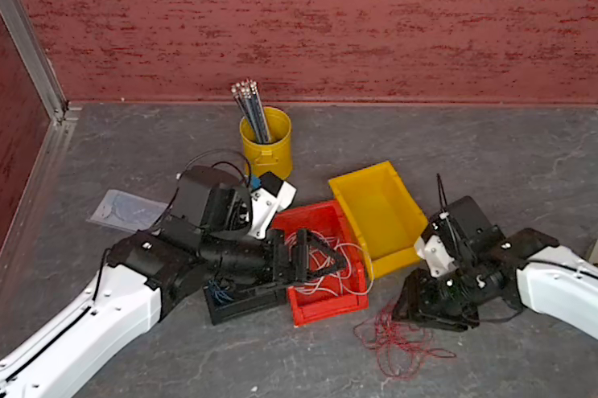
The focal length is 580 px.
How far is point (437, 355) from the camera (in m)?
0.90
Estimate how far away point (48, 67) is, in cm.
118.2
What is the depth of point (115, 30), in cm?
112.2
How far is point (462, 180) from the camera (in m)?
1.11
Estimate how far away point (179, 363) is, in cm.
88.6
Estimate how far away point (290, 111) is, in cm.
123.7
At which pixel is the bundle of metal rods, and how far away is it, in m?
(246, 92), 1.011 m
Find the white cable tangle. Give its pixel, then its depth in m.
(344, 357), 0.895 m
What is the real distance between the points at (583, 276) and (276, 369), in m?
0.49
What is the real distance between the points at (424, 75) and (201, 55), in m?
0.46
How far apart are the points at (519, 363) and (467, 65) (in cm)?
58.8
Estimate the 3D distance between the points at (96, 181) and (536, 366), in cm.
83.3
